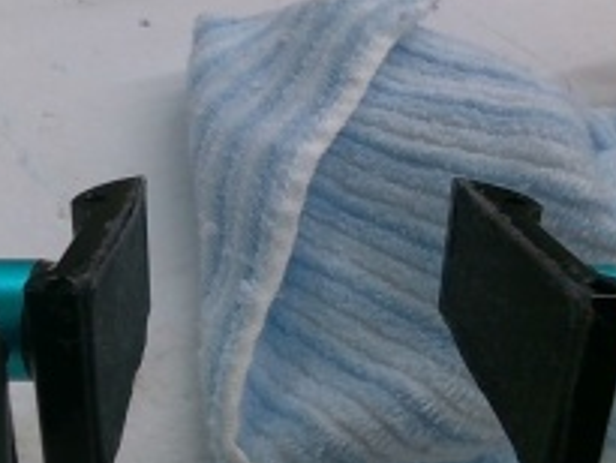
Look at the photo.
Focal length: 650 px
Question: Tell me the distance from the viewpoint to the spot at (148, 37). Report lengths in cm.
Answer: around 30.0 cm

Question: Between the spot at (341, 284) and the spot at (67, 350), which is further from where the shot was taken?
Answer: the spot at (341, 284)

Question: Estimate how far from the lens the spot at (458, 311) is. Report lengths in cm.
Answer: around 10.8 cm

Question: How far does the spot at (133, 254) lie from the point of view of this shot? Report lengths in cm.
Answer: around 8.8 cm

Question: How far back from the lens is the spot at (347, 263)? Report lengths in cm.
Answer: around 18.2 cm

